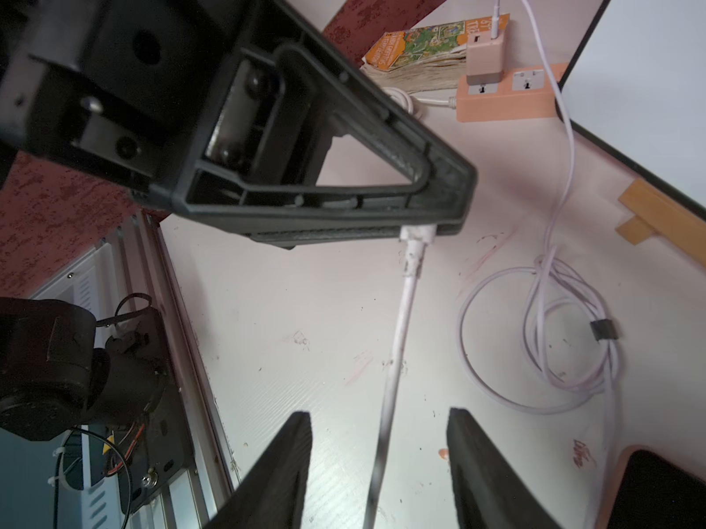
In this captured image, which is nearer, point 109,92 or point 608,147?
point 109,92

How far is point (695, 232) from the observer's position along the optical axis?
7.21 inches

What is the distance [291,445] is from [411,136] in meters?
0.09

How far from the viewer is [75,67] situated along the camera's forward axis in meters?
0.08

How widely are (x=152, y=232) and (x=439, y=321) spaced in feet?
1.53

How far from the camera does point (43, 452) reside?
1.200 ft

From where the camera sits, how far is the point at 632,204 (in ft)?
0.70

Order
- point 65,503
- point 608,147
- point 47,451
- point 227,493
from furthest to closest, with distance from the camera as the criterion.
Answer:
point 47,451, point 65,503, point 227,493, point 608,147

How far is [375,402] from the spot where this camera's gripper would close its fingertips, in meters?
0.18

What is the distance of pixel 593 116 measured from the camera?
0.784ft

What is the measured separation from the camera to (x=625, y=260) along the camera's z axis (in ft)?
0.79

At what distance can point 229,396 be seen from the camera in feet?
1.05

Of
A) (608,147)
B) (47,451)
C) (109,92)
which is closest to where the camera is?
(109,92)

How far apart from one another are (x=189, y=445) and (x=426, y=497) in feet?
0.75

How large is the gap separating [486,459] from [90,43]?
13.4 cm

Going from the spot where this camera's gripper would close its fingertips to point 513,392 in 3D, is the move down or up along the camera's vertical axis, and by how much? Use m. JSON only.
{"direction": "down", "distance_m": 0.046}

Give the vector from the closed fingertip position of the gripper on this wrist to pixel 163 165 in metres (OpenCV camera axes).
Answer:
(-0.066, -0.078, 0.001)

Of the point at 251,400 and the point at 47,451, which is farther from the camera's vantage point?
the point at 47,451

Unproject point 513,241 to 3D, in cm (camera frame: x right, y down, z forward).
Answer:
(16.1, -2.1, 28.4)

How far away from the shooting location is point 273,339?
331 millimetres

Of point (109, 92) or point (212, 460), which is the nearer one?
point (109, 92)

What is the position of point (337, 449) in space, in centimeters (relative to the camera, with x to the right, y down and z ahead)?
(-1.2, 14.8, 25.7)

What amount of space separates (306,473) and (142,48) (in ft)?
0.41

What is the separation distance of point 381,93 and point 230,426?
318mm

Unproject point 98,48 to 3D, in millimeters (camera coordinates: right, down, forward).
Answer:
(-63, -50, 78)

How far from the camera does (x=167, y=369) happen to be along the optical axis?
1.151 feet

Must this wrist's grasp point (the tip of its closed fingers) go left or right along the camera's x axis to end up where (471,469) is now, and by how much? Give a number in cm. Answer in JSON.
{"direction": "right", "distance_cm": 2.1}
